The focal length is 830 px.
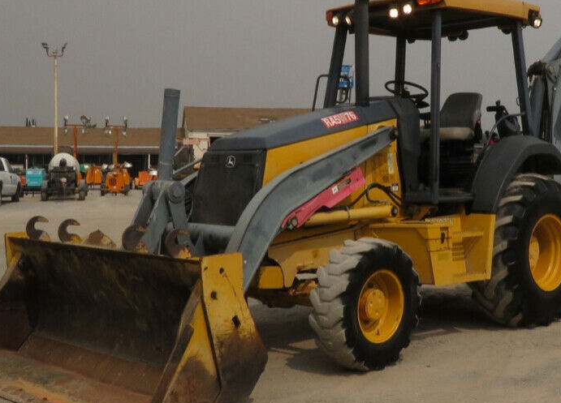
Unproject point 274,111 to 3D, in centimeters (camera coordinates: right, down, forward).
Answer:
(-44, -608, 5561)

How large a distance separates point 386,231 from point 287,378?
5.21 feet

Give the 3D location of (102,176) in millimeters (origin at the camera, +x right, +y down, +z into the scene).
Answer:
(-8124, -1161, 38275)

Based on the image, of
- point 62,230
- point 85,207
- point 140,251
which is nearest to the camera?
point 140,251

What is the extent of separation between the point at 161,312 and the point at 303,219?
1.21 m

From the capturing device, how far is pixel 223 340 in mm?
4811

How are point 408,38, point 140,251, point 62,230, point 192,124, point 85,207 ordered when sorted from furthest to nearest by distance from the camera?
point 192,124 → point 85,207 → point 408,38 → point 62,230 → point 140,251

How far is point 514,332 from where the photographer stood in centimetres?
711

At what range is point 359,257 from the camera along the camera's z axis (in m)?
5.66

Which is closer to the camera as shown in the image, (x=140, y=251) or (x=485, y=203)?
(x=140, y=251)

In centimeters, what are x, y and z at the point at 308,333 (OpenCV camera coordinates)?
(25, 118, 739)

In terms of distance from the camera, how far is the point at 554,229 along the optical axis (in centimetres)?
754

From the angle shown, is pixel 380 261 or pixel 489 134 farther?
pixel 489 134

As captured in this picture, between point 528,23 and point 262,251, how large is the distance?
370cm

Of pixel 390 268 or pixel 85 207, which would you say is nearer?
pixel 390 268

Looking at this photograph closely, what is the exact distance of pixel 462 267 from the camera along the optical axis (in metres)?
6.85

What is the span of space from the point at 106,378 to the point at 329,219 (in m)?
1.95

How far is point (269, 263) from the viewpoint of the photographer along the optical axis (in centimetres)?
616

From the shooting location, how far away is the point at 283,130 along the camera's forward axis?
20.5ft

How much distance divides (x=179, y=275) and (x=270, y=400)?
39.2 inches

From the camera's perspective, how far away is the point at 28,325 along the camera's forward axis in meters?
6.39

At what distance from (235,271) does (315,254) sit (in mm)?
1525

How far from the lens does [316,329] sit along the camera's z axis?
559 cm
